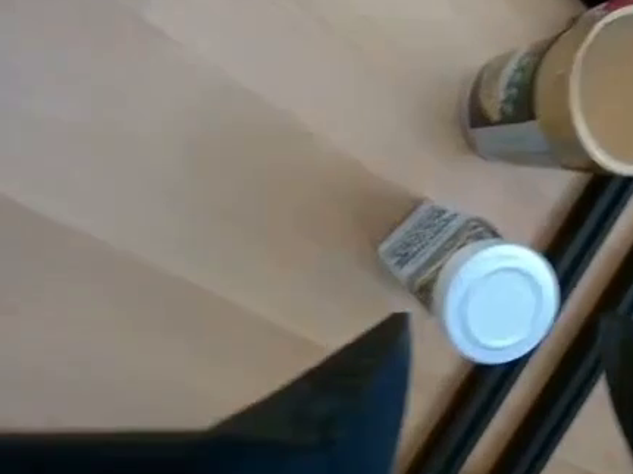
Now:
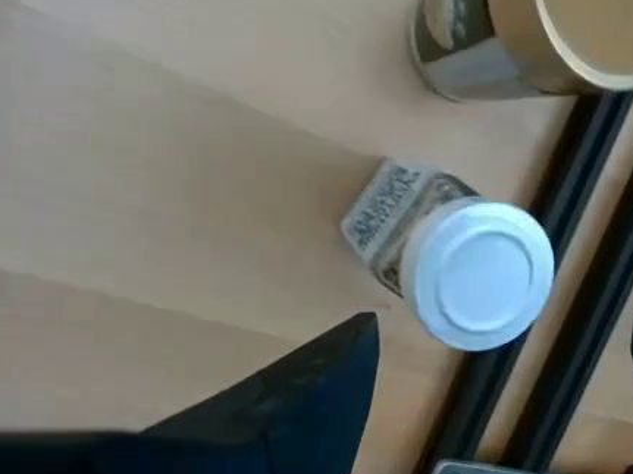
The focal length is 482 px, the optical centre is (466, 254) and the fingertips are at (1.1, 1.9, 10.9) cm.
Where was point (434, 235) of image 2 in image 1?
[467, 264]
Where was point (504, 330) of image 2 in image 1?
[510, 349]
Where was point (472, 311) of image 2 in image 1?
[487, 329]
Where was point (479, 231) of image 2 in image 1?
[503, 266]
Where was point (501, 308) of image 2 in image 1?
[510, 330]
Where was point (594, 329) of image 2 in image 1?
[581, 377]
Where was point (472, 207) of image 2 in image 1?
[500, 247]
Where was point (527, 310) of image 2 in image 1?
[531, 335]
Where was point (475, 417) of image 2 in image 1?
[461, 443]
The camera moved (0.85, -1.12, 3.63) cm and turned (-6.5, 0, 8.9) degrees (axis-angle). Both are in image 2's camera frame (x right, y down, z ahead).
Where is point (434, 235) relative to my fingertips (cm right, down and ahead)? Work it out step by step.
Match in image 1: (467, 264)
Lens distortion: small
Without the rotation = (467, 264) rotated by (6.5, 0, -8.9) degrees = (464, 209)
Disparity in x = 464 − 434 = 30 px
Pixels from centre = 464 − 466 = -2 px
Depth = (focal length × move right − pixels from centre × move ahead) ÷ disparity = (482 × 0.85 − (-2) × 3.63) ÷ 30 = (409.7 − (-7.26)) ÷ 30 = 416.96 ÷ 30 = 13.9 cm
Right of the camera = (x − centre x) × depth ÷ focal length = (434 − 466) × 13.9 ÷ 482 = -0.9 cm
Down from the camera = (y − centre y) × depth ÷ focal length = (235 − 254) × 13.9 ÷ 482 = -0.5 cm
From the fingertips = (right, down, depth) − fingertips = (-0.9, -0.5, 13.9) − (1.1, 1.9, 10.9) = (-2.0, -2.4, 3.0) cm
Between the fingers? no
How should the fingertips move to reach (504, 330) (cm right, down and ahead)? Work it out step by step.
Match in image 1: (510, 349)
Lens distortion: small
Without the rotation = (510, 349) rotated by (6.5, 0, -8.9) degrees = (519, 286)
Disparity in y = 286 − 330 = -44 px
Pixels from centre = 286 − 254 = 32 px
Depth = (focal length × move down − pixels from centre × move ahead) ÷ disparity = (482 × (-1.12) − 32 × 3.63) ÷ (-44) = (-539.84 − 116.16) ÷ (-44) = -656 ÷ (-44) = 14.9 cm
Right of the camera = (x − centre x) × depth ÷ focal length = (504 − 466) × 14.9 ÷ 482 = 1.2 cm
Down from the camera = (y − centre y) × depth ÷ focal length = (330 − 254) × 14.9 ÷ 482 = 2.3 cm
From the fingertips = (right, down, depth) − fingertips = (1.2, 2.3, 14.9) − (1.1, 1.9, 10.9) = (0.1, 0.4, 4.0) cm
Between the fingers? no
